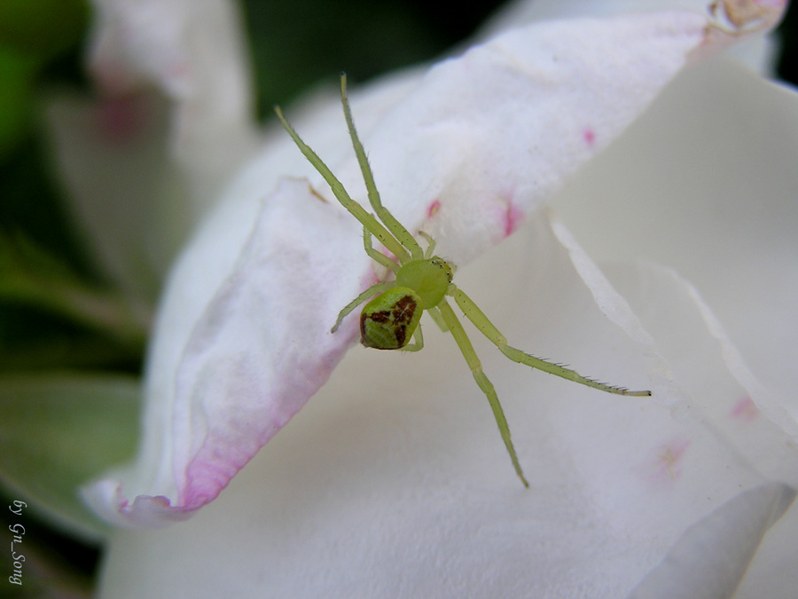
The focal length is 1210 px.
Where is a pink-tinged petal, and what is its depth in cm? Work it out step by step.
Location: (324, 264)
Endpoints: (94, 491), (675, 11)
Span in the image = sqrt((675 - 94)^2 + (491 - 11)^2) = 754 px
True span ≈ 3.0 cm
Depth = focal length * true span / span in the image = 1210 * 3.0 / 754 = 4.8 cm
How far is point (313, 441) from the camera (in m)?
0.049
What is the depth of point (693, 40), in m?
0.048
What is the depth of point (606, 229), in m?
0.051
